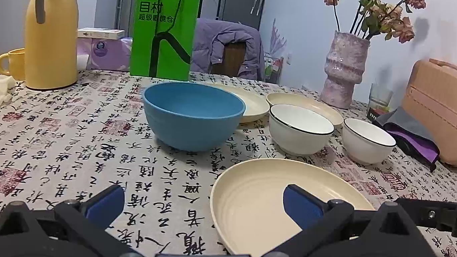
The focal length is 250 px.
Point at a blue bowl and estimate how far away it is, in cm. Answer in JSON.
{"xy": [193, 117], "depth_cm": 29.6}
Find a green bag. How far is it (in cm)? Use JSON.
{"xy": [167, 9], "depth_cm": 63.5}
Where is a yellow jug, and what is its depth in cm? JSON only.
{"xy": [52, 9], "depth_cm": 43.5}
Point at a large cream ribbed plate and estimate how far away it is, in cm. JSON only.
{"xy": [252, 223], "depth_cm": 24.8}
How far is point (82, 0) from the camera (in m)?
2.419
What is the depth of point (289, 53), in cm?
208.4
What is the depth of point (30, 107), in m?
0.409
